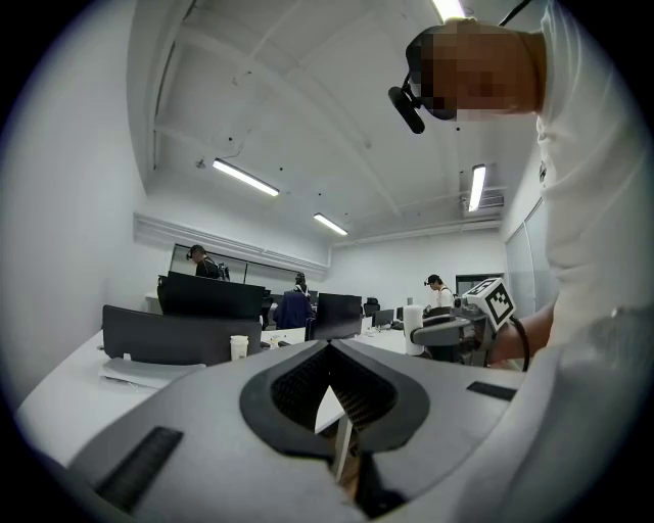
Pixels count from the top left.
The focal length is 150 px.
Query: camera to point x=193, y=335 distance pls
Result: Roughly 0.6 m.
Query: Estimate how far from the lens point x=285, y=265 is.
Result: About 4.4 m.
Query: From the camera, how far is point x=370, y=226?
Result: Somewhere near 4.8 m.
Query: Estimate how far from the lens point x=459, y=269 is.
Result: Looks like 3.0 m.
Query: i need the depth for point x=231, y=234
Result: It's about 3.3 m away.
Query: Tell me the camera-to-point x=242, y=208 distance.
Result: Maybe 3.5 m.
